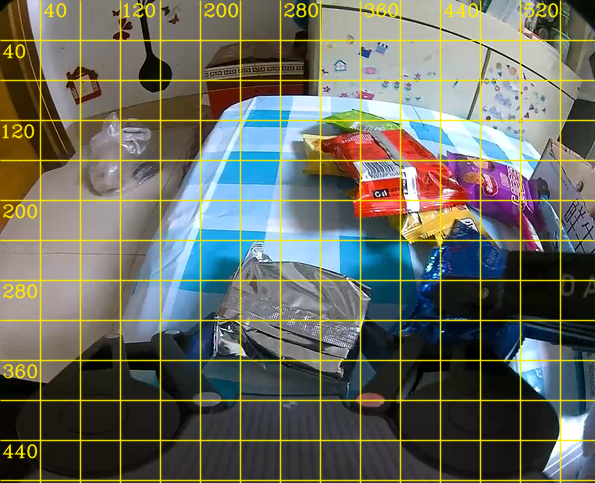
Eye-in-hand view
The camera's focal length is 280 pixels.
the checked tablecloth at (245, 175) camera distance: 25 centimeters.
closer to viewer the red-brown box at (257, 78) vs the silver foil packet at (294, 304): The silver foil packet.
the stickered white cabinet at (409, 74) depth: 32 centimeters.
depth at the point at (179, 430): 5 centimeters.
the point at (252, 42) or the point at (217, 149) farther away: The point at (252, 42).
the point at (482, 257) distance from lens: 13 centimeters.
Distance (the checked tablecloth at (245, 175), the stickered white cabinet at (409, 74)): 30 centimeters.
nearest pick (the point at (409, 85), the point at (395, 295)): The point at (395, 295).
